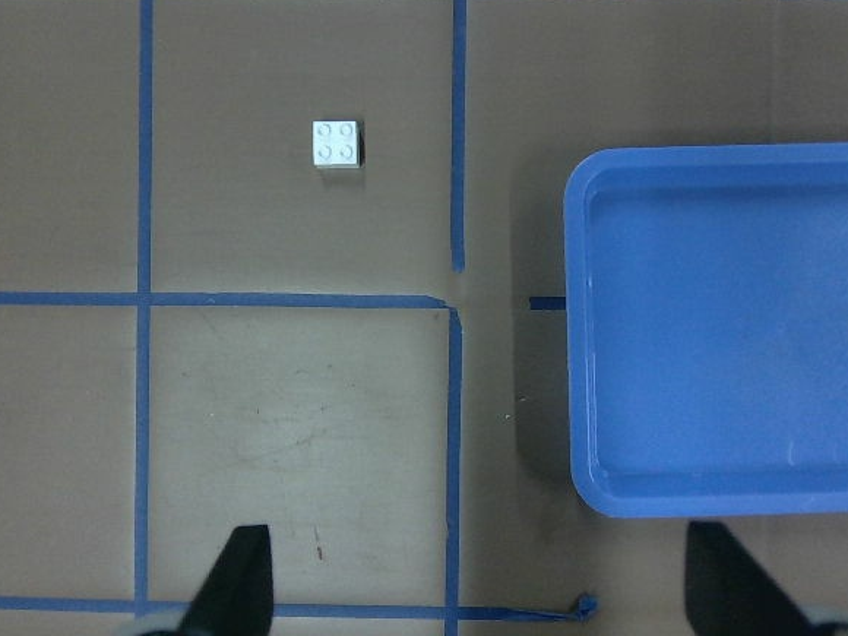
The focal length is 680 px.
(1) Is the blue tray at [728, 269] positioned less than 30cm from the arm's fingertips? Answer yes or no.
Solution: No
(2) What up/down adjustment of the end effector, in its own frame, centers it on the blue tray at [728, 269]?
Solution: 3.4cm up
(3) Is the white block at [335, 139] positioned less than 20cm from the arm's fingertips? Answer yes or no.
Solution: No
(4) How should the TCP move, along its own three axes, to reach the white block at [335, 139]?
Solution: 8.3cm left / 13.1cm up / 36.2cm forward
